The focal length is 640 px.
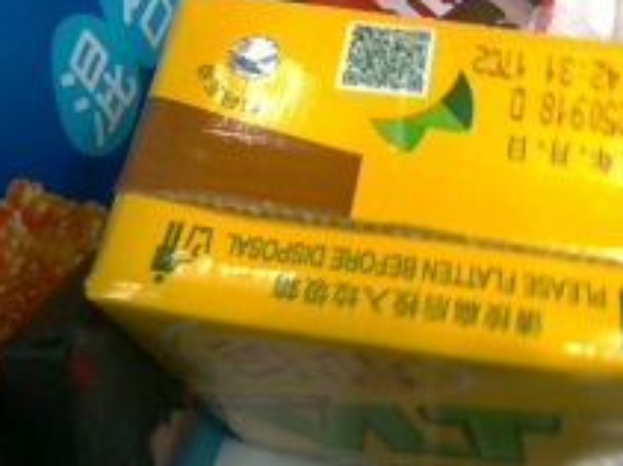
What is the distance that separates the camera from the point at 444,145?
6.1 cm

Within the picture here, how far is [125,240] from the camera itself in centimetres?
6.0

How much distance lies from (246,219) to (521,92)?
29mm

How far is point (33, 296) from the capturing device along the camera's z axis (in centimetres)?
7.4

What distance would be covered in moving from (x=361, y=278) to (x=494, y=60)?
2.6 centimetres

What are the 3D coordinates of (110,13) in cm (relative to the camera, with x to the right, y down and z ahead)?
(-2.5, -2.7, 8.1)

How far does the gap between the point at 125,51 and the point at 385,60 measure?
3.7 cm

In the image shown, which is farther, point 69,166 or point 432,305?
point 69,166

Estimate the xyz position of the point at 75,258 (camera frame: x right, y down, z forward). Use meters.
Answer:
(-0.030, 0.003, 0.081)

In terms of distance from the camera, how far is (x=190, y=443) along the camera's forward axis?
0.454ft

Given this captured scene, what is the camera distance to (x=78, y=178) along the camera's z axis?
80 millimetres

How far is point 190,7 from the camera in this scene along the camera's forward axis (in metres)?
0.070

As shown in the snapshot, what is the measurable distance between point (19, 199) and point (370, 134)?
1.58 inches

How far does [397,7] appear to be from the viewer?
4.54 inches

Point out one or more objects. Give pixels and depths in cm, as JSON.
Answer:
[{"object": "small yellow cardboard drink carton", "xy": [441, 266], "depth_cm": 5.7}]

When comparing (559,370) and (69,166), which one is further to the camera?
(69,166)

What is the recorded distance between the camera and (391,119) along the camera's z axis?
62 mm
